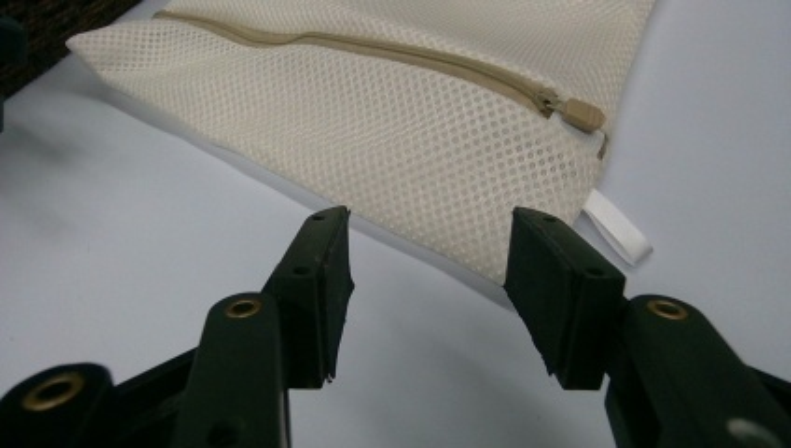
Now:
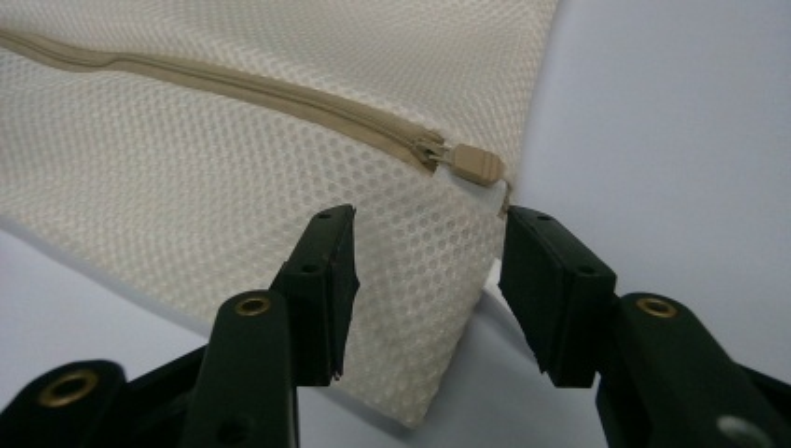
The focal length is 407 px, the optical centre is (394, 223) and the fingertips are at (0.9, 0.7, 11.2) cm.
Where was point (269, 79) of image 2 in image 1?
[424, 48]
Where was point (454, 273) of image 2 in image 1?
[561, 190]
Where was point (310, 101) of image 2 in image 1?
[457, 62]
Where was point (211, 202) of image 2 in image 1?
[377, 131]
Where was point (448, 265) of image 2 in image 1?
[557, 184]
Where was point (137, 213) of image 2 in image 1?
[319, 139]
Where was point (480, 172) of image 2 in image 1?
[586, 119]
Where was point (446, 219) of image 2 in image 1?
[557, 151]
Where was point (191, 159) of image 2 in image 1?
[361, 103]
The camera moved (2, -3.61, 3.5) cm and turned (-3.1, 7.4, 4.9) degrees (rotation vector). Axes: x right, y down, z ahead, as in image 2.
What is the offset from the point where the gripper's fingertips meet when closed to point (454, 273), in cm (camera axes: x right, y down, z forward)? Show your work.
Same point in image 1: (561, 190)
Lens distortion: small
Corrected for the turn = (561, 190) rotated by (3.1, -7.4, -4.9) degrees = (499, 158)
Shift in y = 158 − 273 = -115 px
Pixels from centre = 158 − 223 = -65 px
Depth = (focal length × move down − pixels from centre × move ahead) / shift = (407 × (-3.61) − (-65) × 3.5) / (-115) = (-1469.27 − (-227.5)) / (-115) = -1241.77 / (-115) = 10.8 cm
Right of the camera = (x − centre x) × depth / focal length = (454 − 394) × 10.8 / 407 = 1.6 cm
Down from the camera = (y − centre y) × depth / focal length = (273 − 223) × 10.8 / 407 = 1.3 cm
From the fingertips = (right, down, depth) − fingertips = (1.6, 1.3, 10.8) − (0.9, 0.7, 11.2) = (0.7, 0.6, -0.4) cm
Between the fingers? yes
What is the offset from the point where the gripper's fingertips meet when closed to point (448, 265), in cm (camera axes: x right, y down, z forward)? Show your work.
Same point in image 1: (557, 184)
Lens distortion: small
Corrected for the turn = (557, 184) rotated by (3.1, -7.4, -4.9) degrees = (495, 153)
Shift in y = 153 − 265 = -112 px
Pixels from centre = 153 − 223 = -70 px
Depth = (focal length × move down − pixels from centre × move ahead) / shift = (407 × (-3.61) − (-70) × 3.5) / (-112) = (-1469.27 − (-245)) / (-112) = -1224.27 / (-112) = 10.9 cm
Right of the camera = (x − centre x) × depth / focal length = (448 − 394) × 10.9 / 407 = 1.4 cm
Down from the camera = (y − centre y) × depth / focal length = (265 − 223) × 10.9 / 407 = 1.1 cm
From the fingertips = (right, down, depth) − fingertips = (1.4, 1.1, 10.9) − (0.9, 0.7, 11.2) = (0.5, 0.4, -0.3) cm
Between the fingers? yes
